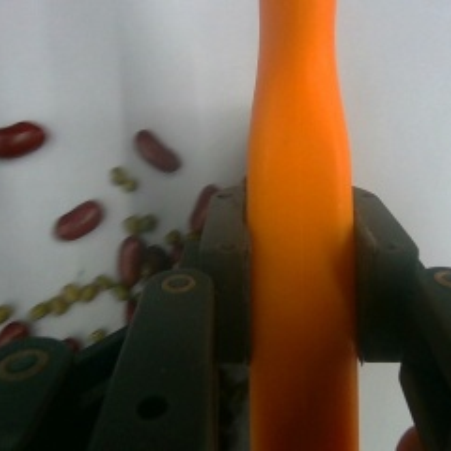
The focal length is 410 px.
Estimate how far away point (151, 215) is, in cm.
12.7
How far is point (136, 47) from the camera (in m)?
0.13
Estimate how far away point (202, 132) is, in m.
0.14
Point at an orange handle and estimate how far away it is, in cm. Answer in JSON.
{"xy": [303, 363], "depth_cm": 7.0}
